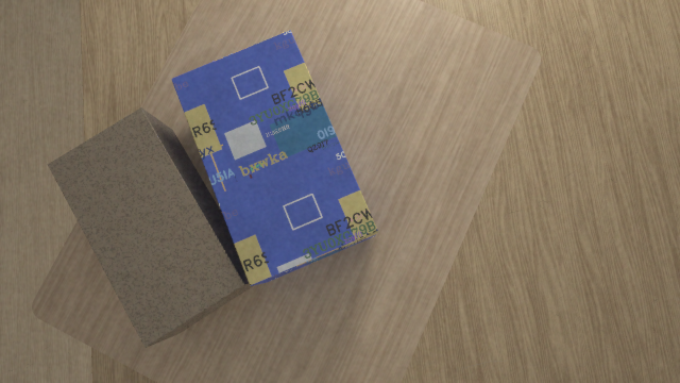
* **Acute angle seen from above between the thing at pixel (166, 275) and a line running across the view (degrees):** 58
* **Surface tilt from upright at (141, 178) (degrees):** 90
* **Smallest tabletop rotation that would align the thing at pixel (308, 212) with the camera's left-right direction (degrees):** 67
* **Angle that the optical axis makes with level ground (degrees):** 81
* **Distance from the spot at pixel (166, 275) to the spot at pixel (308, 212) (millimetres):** 151
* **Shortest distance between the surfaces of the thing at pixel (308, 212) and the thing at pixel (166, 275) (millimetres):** 6
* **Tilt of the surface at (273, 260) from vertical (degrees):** 90
